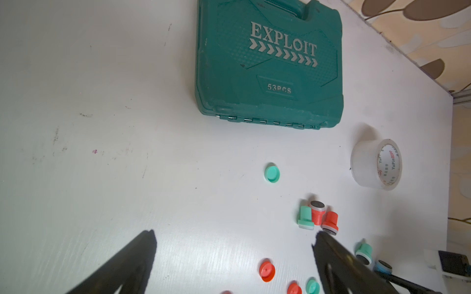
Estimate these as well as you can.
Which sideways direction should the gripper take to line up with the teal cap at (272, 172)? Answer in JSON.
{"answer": "right"}
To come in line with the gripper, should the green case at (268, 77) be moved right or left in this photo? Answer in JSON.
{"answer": "left"}
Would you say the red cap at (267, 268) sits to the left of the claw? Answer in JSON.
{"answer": false}
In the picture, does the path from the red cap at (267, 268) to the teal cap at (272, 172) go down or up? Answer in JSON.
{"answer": "up"}
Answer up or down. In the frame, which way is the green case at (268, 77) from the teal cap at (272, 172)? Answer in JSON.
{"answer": "up"}
